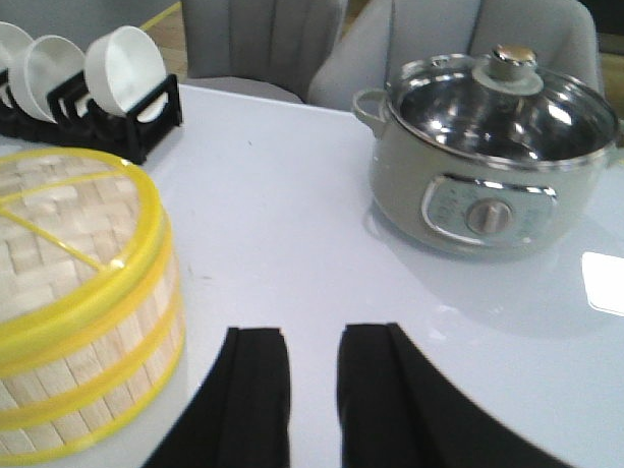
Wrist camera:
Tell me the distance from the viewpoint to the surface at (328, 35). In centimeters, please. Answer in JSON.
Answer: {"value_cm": 125.1}
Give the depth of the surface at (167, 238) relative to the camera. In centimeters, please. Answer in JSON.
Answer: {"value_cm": 38.7}
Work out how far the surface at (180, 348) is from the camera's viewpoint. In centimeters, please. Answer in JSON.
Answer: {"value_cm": 44.9}
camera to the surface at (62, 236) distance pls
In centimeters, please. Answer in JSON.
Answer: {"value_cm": 34.1}
